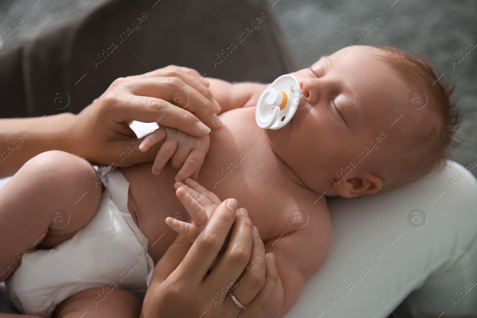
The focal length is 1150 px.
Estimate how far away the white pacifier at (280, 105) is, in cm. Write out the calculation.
Endpoints: (289, 74), (267, 128)
Actual span ≈ 4.2 cm
Span in pixels = √((289 - 267)² + (128 - 74)²) = 58 px
Distance from the camera = focal length × actual span / span in pixels = 1150 × 4.2 / 58 = 83.3 cm
